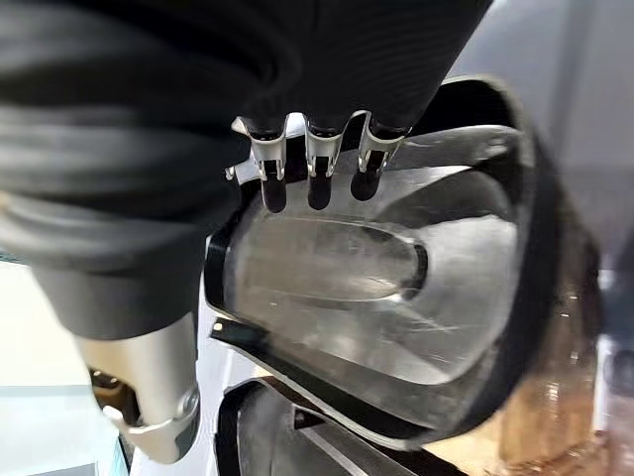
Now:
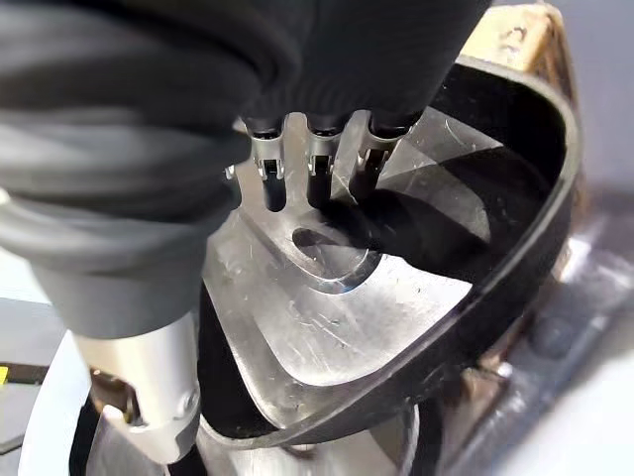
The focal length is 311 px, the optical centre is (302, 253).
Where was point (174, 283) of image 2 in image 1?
on the gripper
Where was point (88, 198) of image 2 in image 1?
on the gripper
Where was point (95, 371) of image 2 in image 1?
on the gripper
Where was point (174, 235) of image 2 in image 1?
on the gripper
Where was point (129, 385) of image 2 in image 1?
on the gripper
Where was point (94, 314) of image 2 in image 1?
on the gripper
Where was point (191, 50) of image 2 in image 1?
on the gripper
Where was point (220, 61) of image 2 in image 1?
on the gripper
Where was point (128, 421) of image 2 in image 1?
on the gripper
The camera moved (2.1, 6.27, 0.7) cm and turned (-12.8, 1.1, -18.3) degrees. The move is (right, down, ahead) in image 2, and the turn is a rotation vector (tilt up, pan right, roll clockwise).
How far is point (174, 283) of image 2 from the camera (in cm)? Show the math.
In image 1: it moves with the camera, so can't triangulate
Estimated depth ≈ 6.1 cm
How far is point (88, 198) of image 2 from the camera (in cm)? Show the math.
In image 1: it moves with the camera, so can't triangulate
Estimated depth ≈ 4.7 cm
